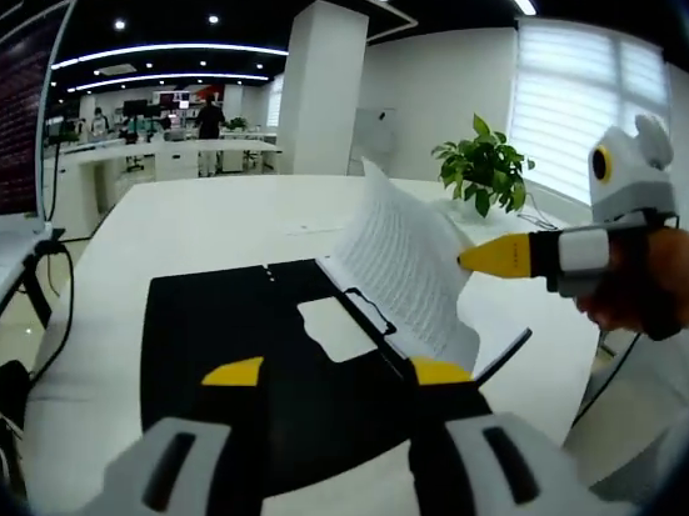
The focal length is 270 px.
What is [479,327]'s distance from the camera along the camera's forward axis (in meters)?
0.314

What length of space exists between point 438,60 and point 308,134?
190.7 centimetres

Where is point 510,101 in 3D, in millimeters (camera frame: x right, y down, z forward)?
(1654, -1489, 1852)

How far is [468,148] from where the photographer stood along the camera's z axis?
2.713ft

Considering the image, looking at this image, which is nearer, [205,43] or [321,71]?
[321,71]

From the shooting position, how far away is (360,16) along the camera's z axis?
2148 mm

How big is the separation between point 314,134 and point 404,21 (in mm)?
2185

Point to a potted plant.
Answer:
(485,165)

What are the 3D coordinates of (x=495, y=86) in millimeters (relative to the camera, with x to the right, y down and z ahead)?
(1580, -1718, 1938)

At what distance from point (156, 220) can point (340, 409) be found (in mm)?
556

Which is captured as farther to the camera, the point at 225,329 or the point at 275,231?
the point at 275,231

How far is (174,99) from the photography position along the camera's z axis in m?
3.379

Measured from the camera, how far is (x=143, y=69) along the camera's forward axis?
3.523 metres

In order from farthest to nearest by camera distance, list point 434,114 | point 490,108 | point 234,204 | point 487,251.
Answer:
point 434,114, point 490,108, point 234,204, point 487,251

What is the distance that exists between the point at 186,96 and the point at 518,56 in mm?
5142

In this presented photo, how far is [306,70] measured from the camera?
2.239 meters

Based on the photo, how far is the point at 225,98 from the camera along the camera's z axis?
17.803 feet

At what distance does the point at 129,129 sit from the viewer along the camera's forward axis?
133.80 inches
